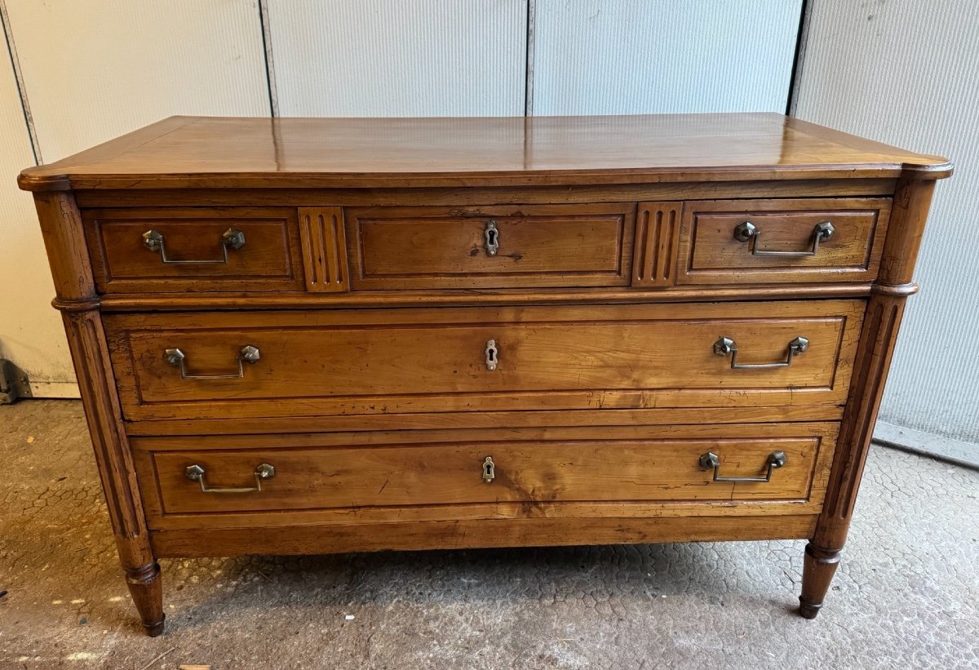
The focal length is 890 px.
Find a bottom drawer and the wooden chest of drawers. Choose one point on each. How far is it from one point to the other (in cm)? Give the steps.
Bottom drawer: pixel (485, 468), depth: about 145.2 cm
Wooden chest of drawers: pixel (479, 327), depth: about 136.7 cm
Difference in the image plane: about 22.9 cm
Depth difference = 145.2 - 136.7 = 8.5 cm
Straight-line distance = sqrt(difference in the image plane^2 + depth difference^2) = sqrt(22.9^2 + 8.5^2) = 24.4 cm
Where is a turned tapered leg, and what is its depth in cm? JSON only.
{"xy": [866, 386], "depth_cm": 140.7}
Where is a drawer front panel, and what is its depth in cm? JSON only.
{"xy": [480, 360], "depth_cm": 138.5}
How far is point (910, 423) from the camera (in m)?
2.05
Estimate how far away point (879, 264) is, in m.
1.35
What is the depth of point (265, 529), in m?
1.47
